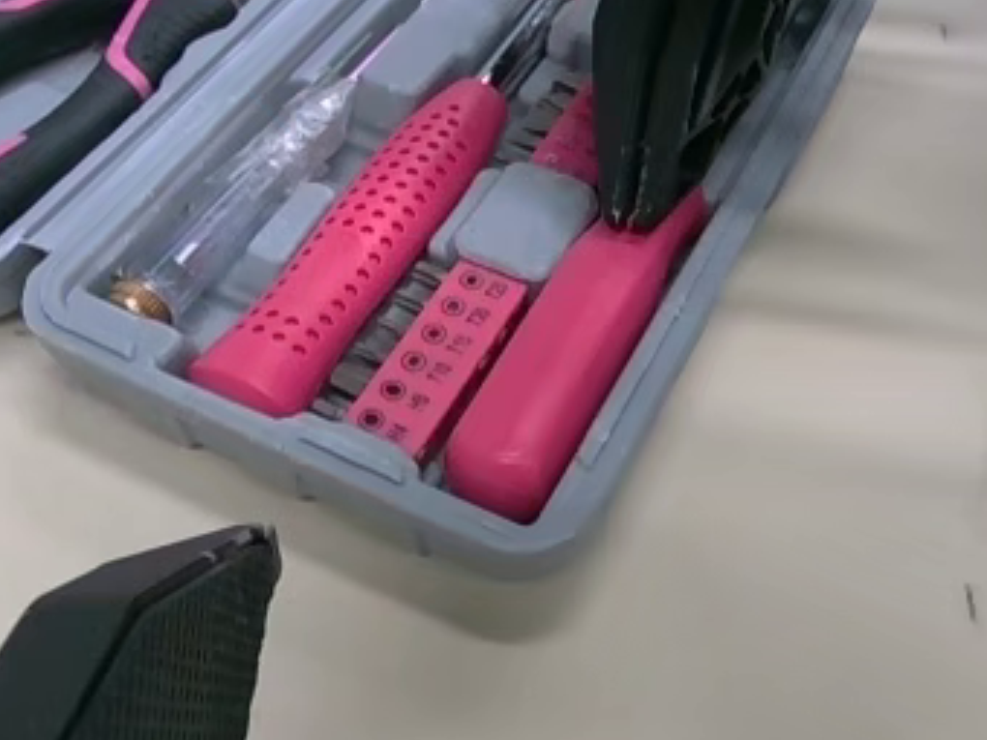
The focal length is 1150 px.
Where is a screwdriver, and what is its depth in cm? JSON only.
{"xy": [268, 364], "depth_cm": 21.2}
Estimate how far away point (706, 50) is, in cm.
22.8
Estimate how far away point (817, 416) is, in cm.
23.8
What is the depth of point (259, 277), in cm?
23.2
